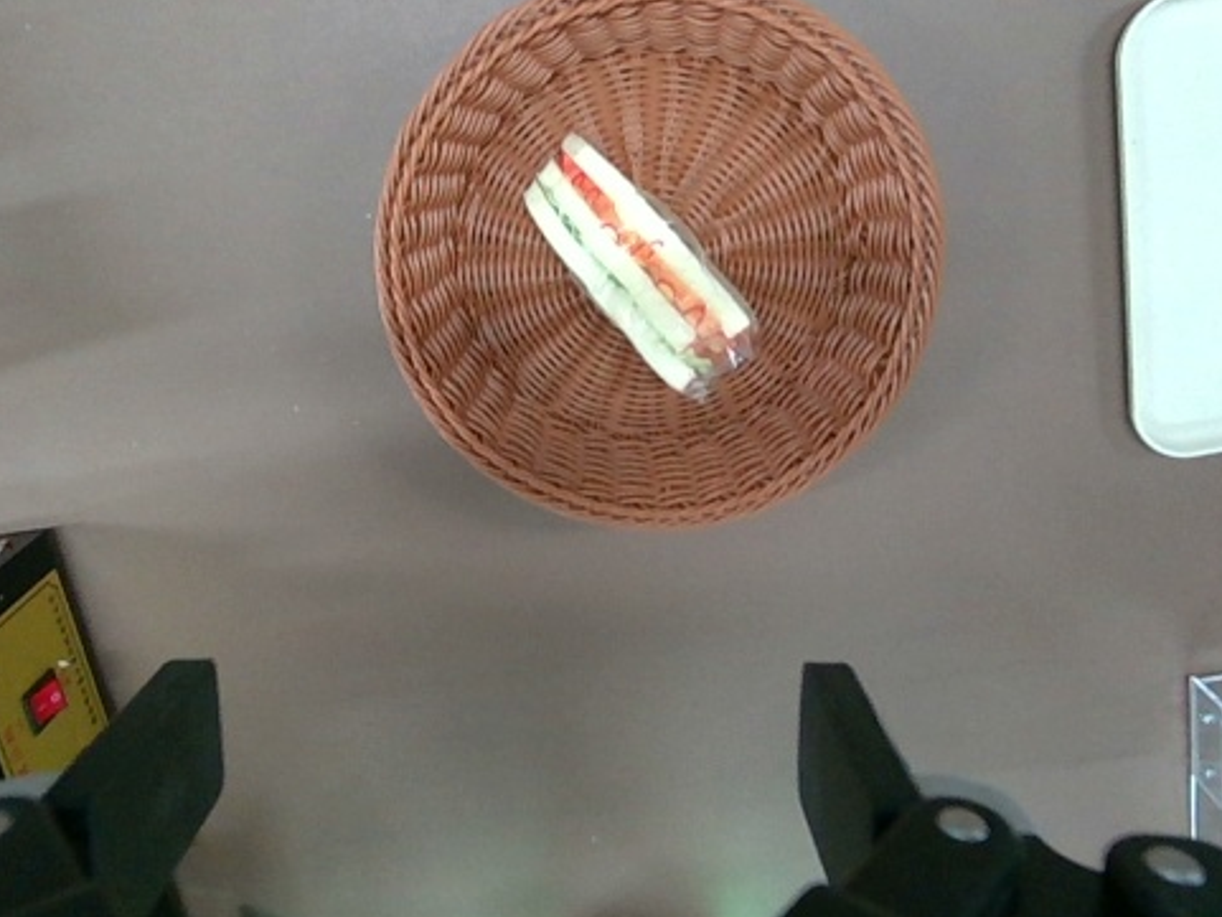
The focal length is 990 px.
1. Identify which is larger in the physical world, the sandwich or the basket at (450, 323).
The basket.
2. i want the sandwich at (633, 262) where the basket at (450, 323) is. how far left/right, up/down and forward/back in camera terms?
Left by 9.9 centimetres; down by 2.6 centimetres; forward by 7.6 centimetres.
